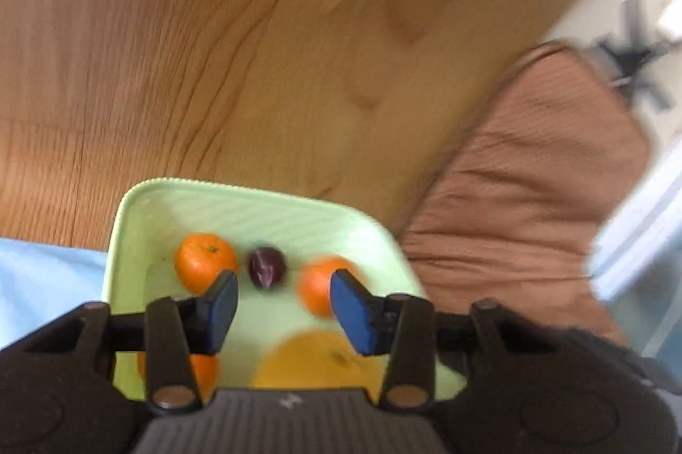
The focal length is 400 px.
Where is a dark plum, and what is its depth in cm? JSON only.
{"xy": [266, 266], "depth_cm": 22.9}
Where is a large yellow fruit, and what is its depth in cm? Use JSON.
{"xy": [315, 360], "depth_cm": 15.3}
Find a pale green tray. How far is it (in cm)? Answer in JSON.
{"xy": [227, 204], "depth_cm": 23.8}
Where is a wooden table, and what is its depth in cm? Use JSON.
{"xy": [200, 8], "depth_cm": 17.6}
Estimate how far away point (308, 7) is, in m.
0.185
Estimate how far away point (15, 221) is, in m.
0.203
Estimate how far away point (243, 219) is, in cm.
24.4
